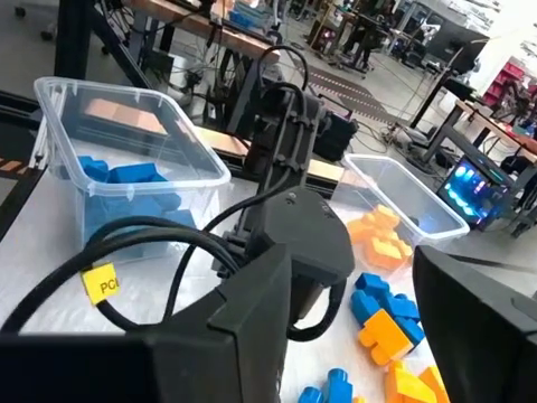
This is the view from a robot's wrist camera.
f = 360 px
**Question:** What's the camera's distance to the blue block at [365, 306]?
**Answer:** Approx. 23.4 in.

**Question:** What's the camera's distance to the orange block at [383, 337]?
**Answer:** Approx. 21.4 in.

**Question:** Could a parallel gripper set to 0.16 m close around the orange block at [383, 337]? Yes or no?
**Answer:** Yes.

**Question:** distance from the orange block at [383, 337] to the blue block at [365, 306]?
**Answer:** Approx. 2.5 in.

